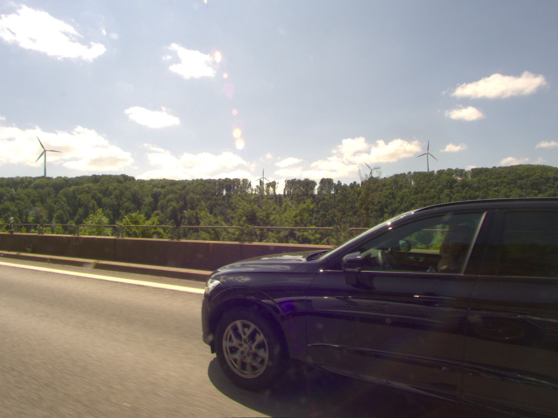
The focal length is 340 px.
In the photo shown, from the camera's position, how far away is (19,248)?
13773mm

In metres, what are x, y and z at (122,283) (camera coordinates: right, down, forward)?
(-3.78, 1.73, 8.00)

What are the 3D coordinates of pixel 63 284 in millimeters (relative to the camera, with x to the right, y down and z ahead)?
(-5135, 1717, 7849)

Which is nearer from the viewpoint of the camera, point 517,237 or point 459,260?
point 517,237

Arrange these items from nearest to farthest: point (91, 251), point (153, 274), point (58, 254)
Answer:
1. point (153, 274)
2. point (91, 251)
3. point (58, 254)

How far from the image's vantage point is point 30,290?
709cm

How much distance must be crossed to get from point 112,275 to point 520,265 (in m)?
9.15

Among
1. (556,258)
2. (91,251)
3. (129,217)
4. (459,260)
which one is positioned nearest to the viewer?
(556,258)

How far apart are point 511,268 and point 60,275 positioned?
10209mm

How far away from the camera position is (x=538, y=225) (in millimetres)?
2277

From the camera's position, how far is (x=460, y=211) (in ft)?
9.07

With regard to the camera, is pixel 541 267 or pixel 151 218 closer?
pixel 541 267

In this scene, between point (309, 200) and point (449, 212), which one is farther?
point (309, 200)

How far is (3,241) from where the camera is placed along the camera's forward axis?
14.5 metres

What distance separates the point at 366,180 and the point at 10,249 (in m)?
15.0

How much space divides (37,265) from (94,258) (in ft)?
5.80

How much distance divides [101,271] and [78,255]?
2.79 meters

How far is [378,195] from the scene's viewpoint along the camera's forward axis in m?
12.0

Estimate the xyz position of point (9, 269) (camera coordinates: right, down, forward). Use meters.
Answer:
(-8.25, 1.78, 10.00)

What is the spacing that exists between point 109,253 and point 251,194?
18.1 ft

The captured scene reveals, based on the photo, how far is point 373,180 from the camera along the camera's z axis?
38.3 feet

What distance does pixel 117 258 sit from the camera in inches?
421

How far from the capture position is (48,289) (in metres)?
7.14
